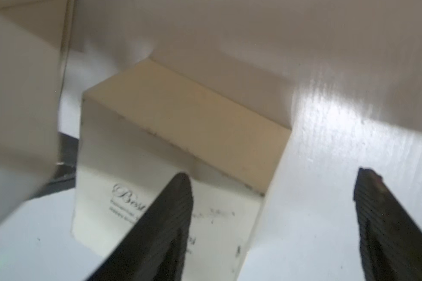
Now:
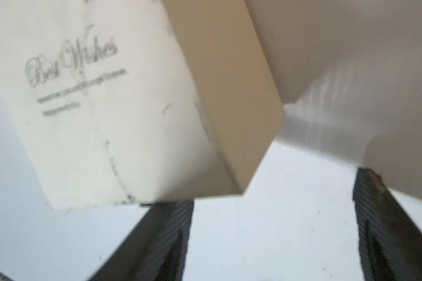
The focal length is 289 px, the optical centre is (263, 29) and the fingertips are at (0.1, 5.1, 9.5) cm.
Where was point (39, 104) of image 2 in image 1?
[111, 202]
